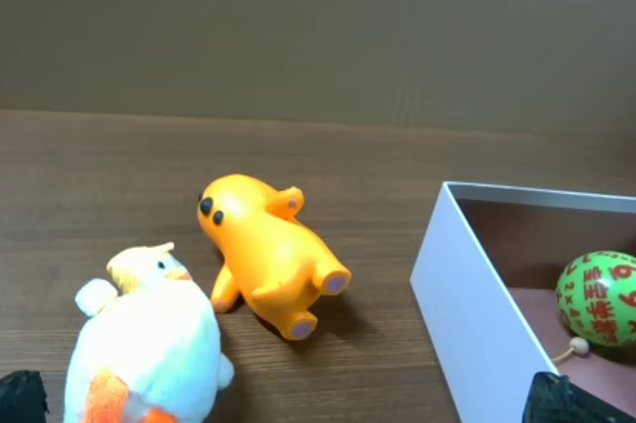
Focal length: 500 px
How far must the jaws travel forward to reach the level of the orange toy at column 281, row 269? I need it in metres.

~0.191m

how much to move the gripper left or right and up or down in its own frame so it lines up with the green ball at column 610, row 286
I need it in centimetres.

21.2cm to the right, 11.0cm down

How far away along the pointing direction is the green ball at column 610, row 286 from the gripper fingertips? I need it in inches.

~8.0in

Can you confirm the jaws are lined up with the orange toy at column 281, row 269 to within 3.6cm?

no

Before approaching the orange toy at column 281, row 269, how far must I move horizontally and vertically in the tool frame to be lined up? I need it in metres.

0.004m to the left, 0.090m down

